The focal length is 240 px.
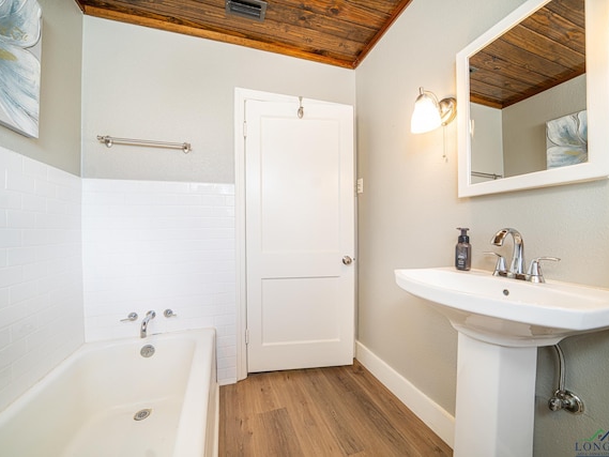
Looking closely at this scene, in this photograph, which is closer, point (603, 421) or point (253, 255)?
point (603, 421)

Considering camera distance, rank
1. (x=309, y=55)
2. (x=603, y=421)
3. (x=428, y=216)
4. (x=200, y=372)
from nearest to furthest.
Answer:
(x=603, y=421) < (x=200, y=372) < (x=428, y=216) < (x=309, y=55)

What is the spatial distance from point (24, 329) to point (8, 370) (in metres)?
0.15

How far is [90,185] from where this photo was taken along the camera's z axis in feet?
4.74

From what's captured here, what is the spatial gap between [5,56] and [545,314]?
189cm

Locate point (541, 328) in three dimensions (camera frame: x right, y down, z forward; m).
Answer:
(0.58, 0.24, 0.59)

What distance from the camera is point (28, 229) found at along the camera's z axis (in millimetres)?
1027

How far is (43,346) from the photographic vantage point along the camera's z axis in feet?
3.57

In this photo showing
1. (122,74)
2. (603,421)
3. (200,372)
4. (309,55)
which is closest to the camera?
(603,421)

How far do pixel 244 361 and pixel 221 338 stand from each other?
0.24 m

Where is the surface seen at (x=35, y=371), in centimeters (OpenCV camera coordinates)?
(-118, 63, 104)

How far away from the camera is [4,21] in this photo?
0.89 m

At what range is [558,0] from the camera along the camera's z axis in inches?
30.8

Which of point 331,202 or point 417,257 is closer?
point 417,257

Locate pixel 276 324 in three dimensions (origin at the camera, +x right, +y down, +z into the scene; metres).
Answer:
(-0.21, 0.70, 1.74)

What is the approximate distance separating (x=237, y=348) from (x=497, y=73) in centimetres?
207

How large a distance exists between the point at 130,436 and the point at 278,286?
105 cm

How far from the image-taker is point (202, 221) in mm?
1617

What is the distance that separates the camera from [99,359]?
52.2 inches

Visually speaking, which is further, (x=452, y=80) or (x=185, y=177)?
(x=185, y=177)

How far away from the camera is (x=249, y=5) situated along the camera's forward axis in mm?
1447

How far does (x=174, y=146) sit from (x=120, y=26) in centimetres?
83

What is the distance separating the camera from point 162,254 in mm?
1548
